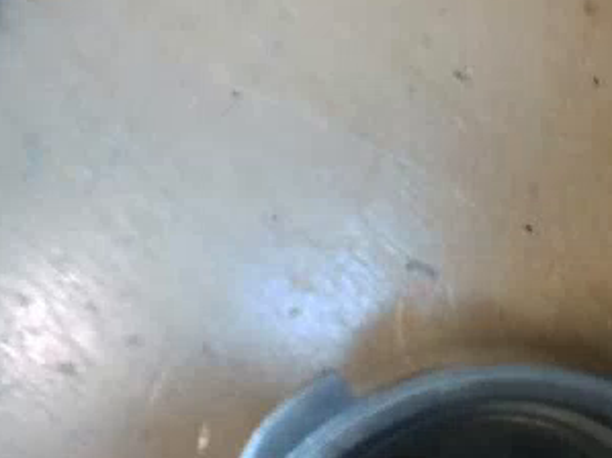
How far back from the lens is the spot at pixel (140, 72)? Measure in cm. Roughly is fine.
16

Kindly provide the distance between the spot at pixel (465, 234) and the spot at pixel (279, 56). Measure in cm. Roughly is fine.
3

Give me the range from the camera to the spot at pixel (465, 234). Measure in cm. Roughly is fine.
16

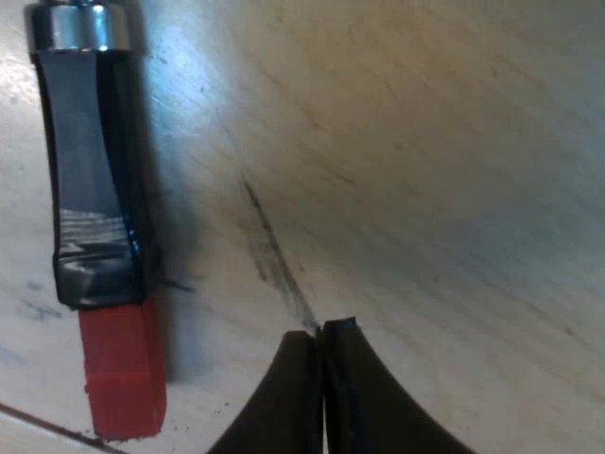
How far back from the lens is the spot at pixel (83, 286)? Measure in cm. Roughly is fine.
16

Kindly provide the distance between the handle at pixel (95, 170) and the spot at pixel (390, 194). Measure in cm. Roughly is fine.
9

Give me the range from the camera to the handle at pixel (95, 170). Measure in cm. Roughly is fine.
16

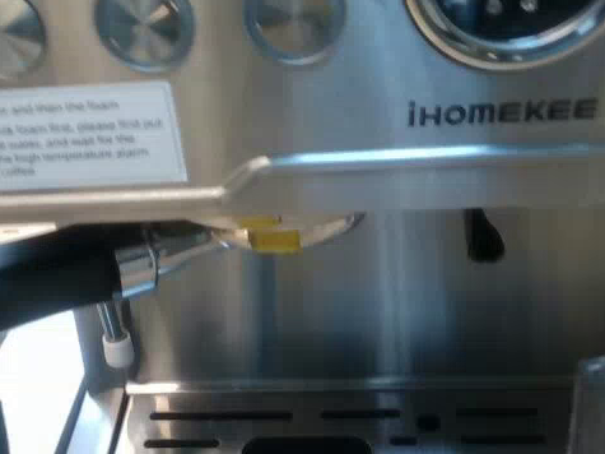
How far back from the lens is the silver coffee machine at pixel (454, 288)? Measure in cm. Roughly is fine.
34

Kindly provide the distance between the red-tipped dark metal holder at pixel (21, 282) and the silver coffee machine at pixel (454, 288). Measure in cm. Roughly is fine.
19

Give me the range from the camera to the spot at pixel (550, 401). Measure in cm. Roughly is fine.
35

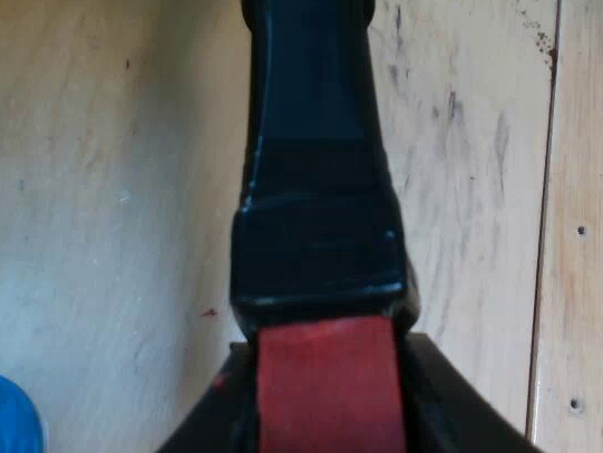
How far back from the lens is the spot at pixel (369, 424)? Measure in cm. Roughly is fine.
9

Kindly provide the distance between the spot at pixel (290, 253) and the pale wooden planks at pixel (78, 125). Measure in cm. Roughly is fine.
18

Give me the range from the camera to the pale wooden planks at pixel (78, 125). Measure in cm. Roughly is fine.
26

